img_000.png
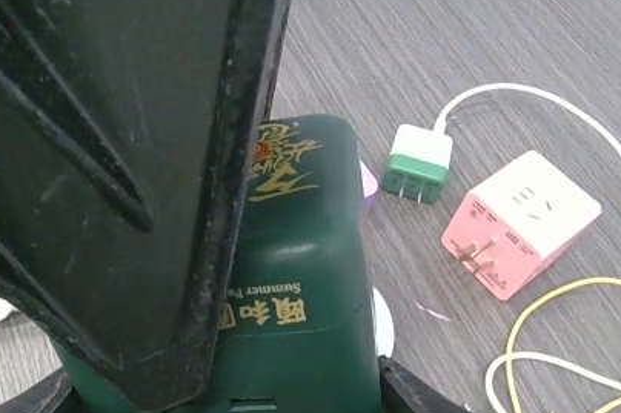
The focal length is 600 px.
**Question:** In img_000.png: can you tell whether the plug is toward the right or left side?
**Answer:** Right

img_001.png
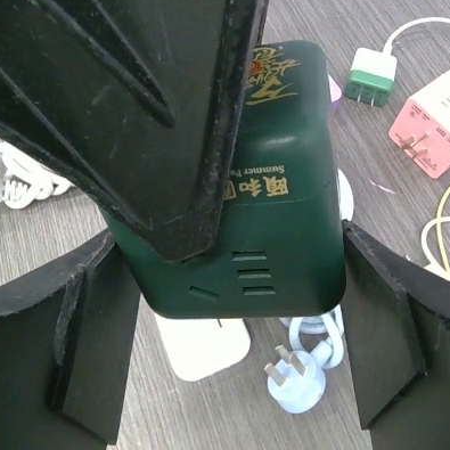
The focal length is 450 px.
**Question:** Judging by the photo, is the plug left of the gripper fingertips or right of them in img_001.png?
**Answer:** Right

